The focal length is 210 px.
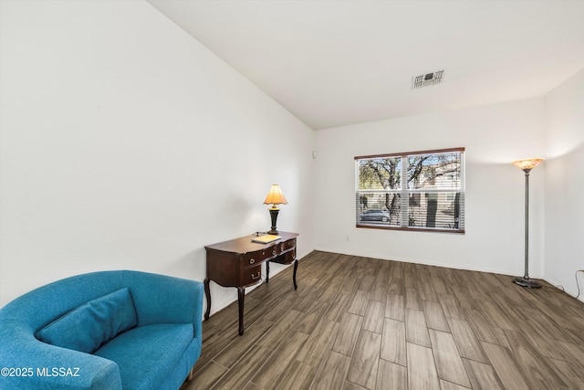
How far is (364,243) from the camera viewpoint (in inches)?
165

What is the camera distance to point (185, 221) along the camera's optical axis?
1917 mm

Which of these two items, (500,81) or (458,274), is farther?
(458,274)

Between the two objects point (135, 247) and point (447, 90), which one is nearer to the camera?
point (135, 247)

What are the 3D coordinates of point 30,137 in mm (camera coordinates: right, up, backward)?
(-1407, 309, -1109)

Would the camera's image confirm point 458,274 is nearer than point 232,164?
No

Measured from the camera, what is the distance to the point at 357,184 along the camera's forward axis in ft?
14.2

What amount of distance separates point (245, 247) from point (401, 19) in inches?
96.7

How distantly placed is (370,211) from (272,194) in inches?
96.4

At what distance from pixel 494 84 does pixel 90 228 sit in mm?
4524

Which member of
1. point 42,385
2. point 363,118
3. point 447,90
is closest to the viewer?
point 42,385

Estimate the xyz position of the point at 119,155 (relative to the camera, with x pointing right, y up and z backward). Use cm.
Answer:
(-123, 28, -147)

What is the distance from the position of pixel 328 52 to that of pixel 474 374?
2.99 metres

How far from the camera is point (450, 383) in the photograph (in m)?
1.40

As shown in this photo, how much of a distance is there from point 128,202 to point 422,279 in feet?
12.2

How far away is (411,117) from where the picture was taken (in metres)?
3.84

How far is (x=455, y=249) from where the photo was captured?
352 centimetres

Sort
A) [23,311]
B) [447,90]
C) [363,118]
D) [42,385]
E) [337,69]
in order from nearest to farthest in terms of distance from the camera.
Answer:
1. [42,385]
2. [23,311]
3. [337,69]
4. [447,90]
5. [363,118]

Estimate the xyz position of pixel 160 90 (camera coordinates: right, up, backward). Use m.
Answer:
(-1.11, 0.87, -1.73)

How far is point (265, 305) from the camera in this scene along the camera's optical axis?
93.7 inches

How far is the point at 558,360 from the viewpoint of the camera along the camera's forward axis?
1.57 meters

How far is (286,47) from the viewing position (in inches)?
82.2

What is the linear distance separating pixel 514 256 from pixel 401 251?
1543 millimetres
